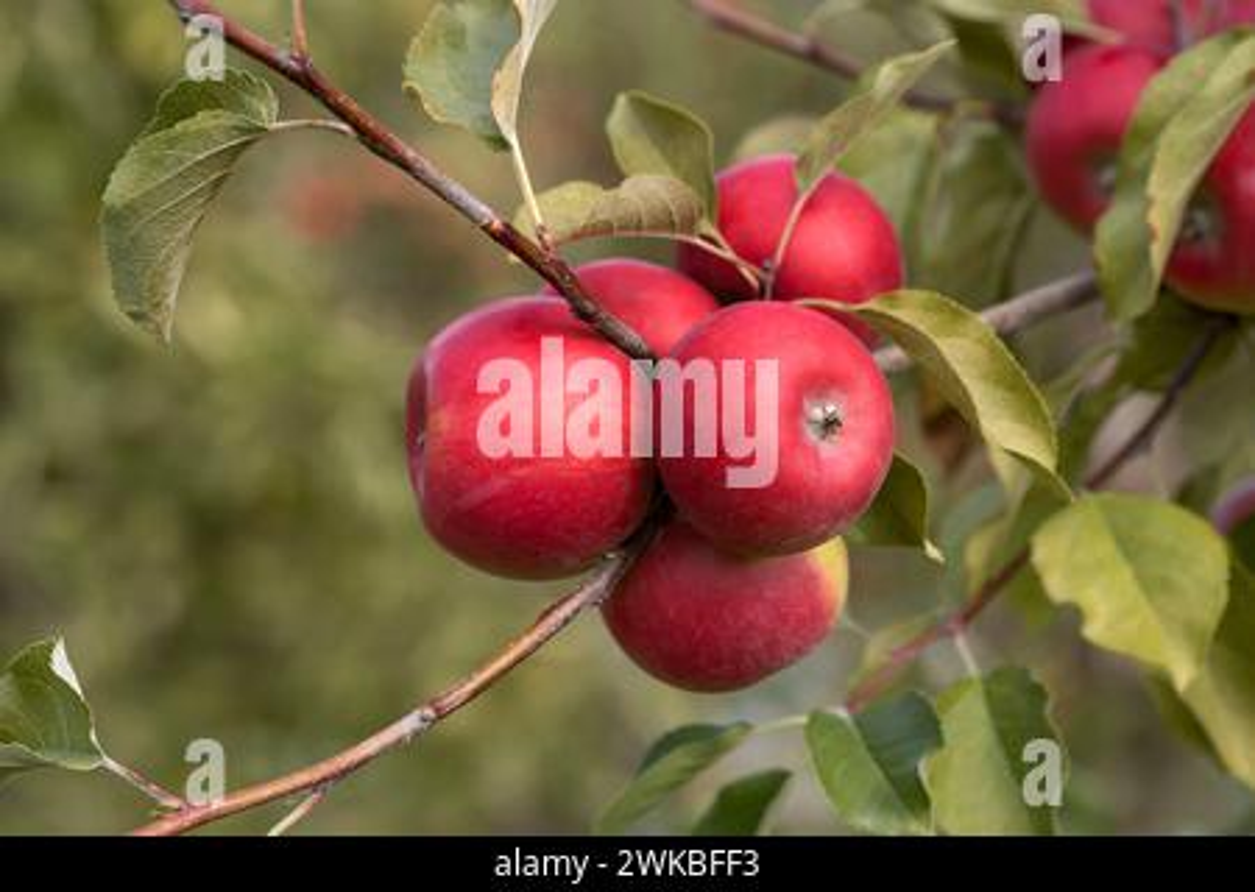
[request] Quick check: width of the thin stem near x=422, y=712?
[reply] 0.007 metres
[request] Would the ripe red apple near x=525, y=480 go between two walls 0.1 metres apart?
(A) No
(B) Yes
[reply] B
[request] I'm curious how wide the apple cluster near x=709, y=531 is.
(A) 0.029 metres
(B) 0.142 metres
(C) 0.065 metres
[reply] B
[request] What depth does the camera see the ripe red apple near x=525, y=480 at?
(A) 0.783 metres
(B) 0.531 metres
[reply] A
